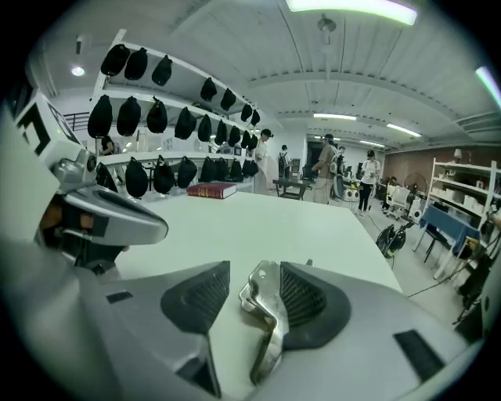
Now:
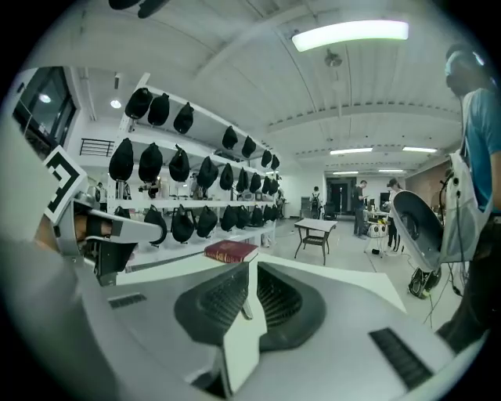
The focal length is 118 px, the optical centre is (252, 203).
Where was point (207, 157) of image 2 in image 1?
[185, 108]
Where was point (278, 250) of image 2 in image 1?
hidden
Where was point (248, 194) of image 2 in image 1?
[227, 149]
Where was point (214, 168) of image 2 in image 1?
[192, 119]
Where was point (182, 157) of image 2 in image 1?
[159, 108]
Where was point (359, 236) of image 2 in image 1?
[333, 198]
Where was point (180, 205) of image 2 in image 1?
[159, 156]
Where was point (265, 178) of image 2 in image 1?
[245, 132]
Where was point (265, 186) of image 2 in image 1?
[245, 140]
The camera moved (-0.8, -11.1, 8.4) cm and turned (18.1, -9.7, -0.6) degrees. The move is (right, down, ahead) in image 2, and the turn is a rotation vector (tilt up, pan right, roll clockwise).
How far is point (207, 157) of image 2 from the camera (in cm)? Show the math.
In image 1: (185, 108)
Lens distortion: too large to triangulate
Estimated depth ≈ 93.5 cm
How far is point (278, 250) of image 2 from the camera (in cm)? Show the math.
In image 1: hidden, so can't triangulate
Estimated depth ≈ 247.5 cm
